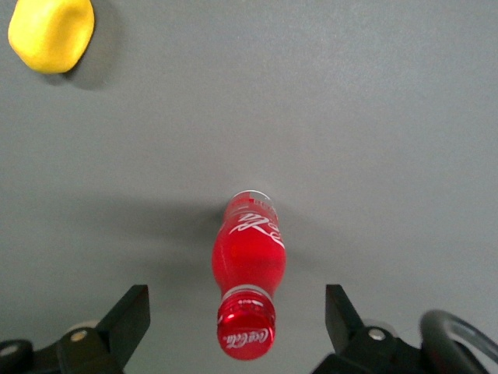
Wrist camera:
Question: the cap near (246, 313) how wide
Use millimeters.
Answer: 22mm

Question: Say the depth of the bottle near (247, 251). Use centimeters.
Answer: Roughly 16.6cm.

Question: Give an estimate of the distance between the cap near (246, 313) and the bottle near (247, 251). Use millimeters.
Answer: Best guess: 52mm.

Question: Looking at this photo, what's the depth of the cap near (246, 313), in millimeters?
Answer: The cap near (246, 313) sits about 115mm away.

